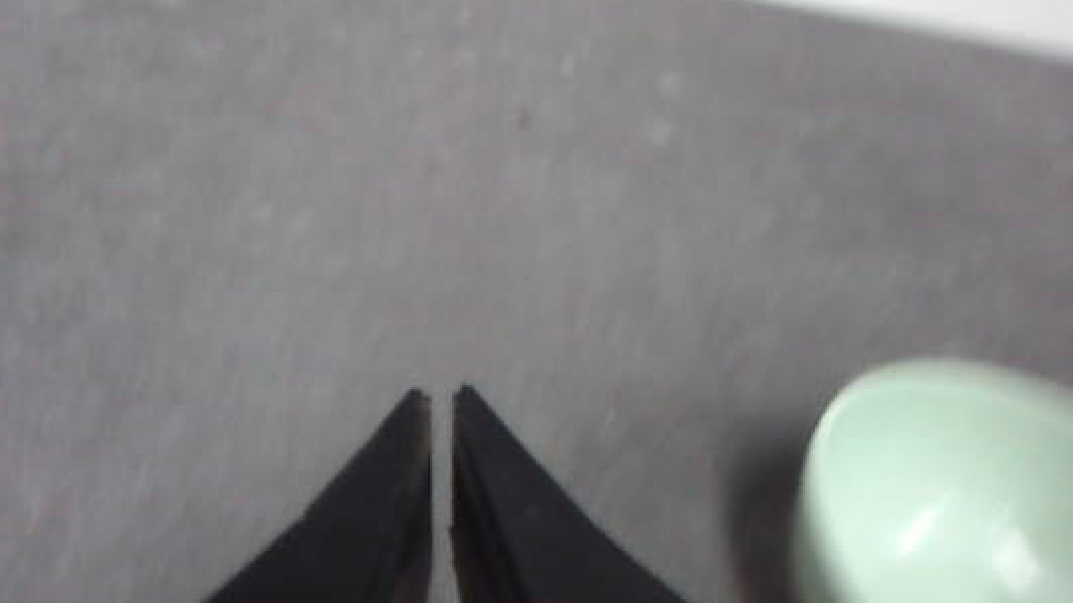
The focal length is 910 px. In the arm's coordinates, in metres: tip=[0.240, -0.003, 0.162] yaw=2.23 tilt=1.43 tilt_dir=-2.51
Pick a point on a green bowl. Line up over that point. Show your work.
Green bowl: at (944, 529)
Going straight down, the gripper lands: below the image
Error right in the image: about 0.184 m
Error up in the image: about 0.115 m
Image right, in the arm's axes = (cos(yaw), sin(yaw)) = (cos(2.23), sin(2.23)) = (-0.612, 0.790)
Image up, in the arm's axes = (-sin(yaw), cos(yaw)) = (-0.790, -0.612)
Move = error right * image right + error up * image up = 0.184 * (-0.612, 0.790) + 0.115 * (-0.790, -0.612) = (-0.203, 0.075) m
New position = tip + move = (0.240, -0.003) + (-0.203, 0.075) = (0.037, 0.072) m
Length of the move = sqrt((-0.203)^2 + 0.075^2) = 0.216 m
Lined up to begin with (within 0.02 m)? 0.216 >= 0.02, so no
